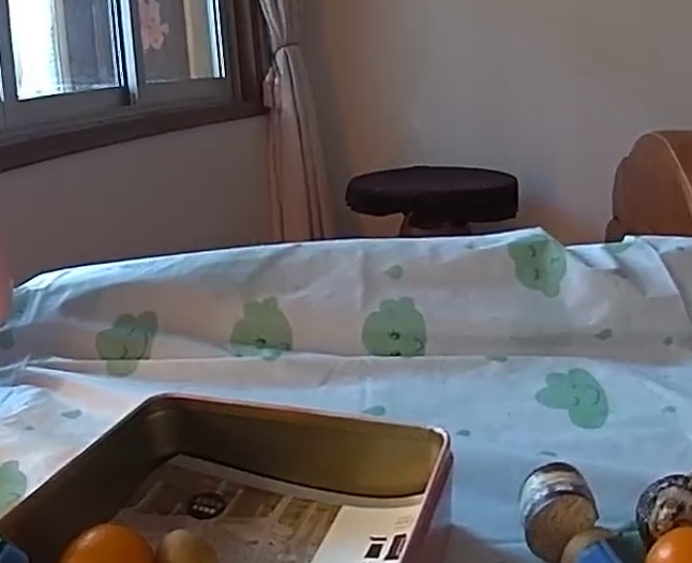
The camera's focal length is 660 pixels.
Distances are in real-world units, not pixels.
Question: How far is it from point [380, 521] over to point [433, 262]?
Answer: 0.24 meters.

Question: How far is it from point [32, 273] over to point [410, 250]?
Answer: 1.17 meters.

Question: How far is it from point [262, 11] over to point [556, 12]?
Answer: 1.10 meters.

